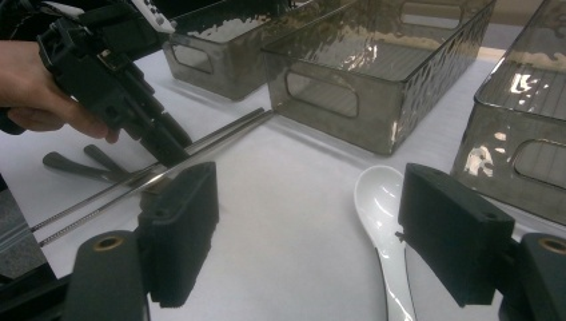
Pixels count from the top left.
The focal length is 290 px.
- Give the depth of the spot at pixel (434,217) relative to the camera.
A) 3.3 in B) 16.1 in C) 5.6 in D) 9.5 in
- A
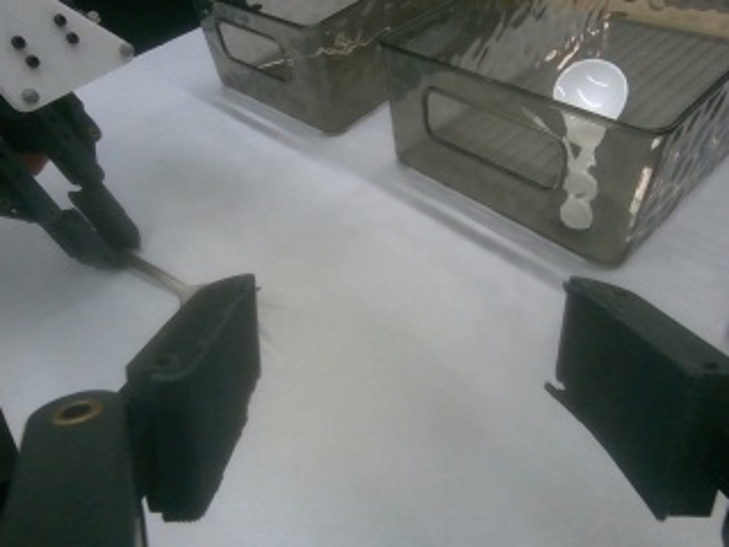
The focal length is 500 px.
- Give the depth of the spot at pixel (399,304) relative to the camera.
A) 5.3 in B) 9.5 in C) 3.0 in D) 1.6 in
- B
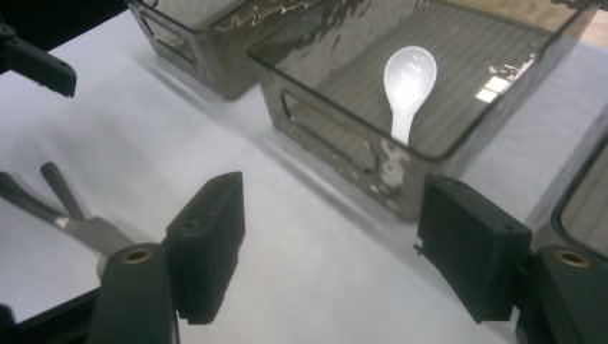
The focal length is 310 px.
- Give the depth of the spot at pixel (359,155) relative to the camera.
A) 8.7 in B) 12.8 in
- A
